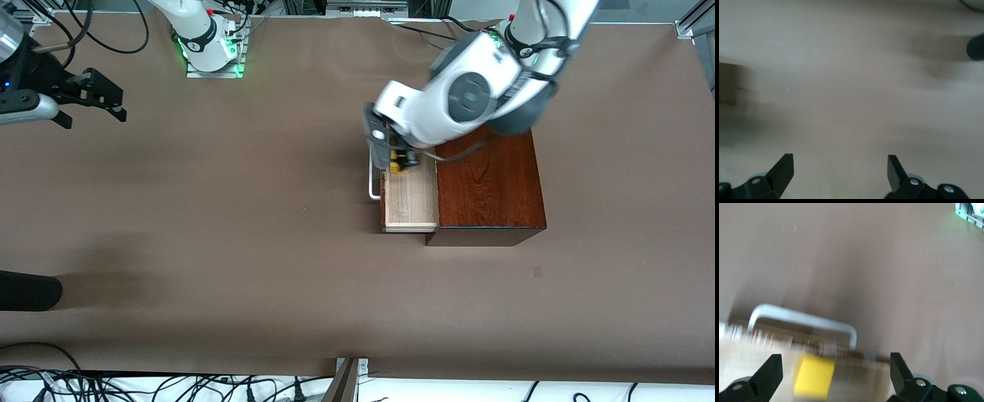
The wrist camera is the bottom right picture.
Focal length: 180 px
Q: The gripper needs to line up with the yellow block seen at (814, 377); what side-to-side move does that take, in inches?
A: left: 1.7
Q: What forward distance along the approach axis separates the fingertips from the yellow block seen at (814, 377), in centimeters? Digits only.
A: 11.3
